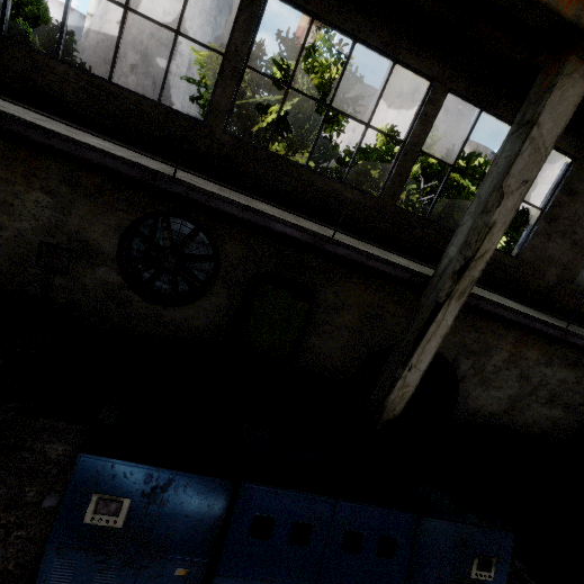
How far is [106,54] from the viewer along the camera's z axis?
59.0 meters

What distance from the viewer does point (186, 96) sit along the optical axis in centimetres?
6358

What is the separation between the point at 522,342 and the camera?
10.2 meters

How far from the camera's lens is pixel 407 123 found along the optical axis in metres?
73.0

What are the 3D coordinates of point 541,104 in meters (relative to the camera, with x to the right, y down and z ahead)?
(3.51, -2.65, 5.09)

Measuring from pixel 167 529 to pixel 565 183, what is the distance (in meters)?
10.6

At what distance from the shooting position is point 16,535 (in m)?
3.98

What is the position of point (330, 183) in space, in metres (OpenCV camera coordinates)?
(0.84, -2.39, 7.92)

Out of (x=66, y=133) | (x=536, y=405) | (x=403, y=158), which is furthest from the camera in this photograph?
(x=536, y=405)

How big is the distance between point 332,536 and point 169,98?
7170 cm

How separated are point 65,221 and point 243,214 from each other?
4.36 m

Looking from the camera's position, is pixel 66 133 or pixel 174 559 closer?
pixel 174 559

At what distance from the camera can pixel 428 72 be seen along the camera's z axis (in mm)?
7425

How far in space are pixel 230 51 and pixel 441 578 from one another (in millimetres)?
8785

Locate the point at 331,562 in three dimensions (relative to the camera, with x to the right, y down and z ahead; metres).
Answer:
(0.40, 2.78, 3.75)

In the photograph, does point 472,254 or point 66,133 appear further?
point 472,254

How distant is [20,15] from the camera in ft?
35.5

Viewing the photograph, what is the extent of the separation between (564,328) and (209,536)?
23.8 ft

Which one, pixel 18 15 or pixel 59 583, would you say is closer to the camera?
pixel 59 583

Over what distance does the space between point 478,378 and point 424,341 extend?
5.61m

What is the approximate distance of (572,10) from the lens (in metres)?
4.66

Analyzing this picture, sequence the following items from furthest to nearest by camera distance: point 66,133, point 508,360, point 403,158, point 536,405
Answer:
point 536,405
point 508,360
point 403,158
point 66,133

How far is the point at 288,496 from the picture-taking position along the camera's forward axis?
366 centimetres
